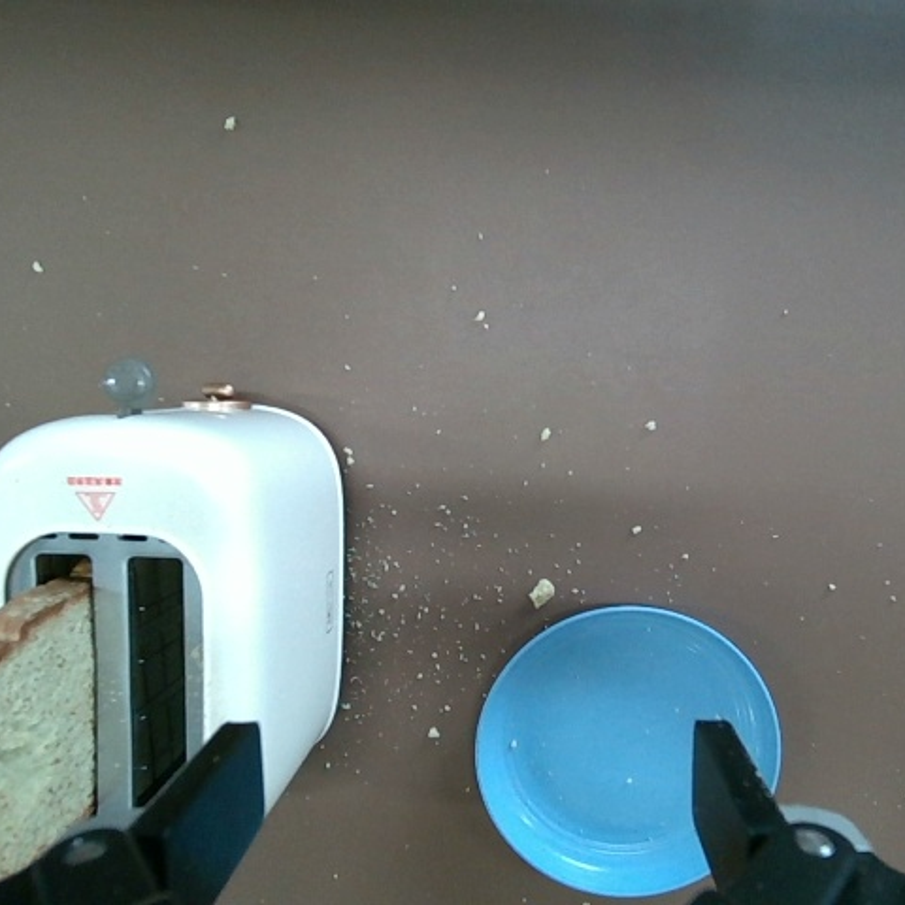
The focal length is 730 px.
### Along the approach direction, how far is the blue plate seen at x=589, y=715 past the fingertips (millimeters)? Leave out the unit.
311

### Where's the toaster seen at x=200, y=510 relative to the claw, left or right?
left

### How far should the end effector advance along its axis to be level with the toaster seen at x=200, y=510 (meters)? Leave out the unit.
0.156

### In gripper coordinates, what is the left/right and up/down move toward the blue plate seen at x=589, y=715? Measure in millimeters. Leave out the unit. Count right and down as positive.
(+51, +135)

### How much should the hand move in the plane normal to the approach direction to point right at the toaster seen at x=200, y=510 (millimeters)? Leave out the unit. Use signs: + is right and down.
(-133, -27)

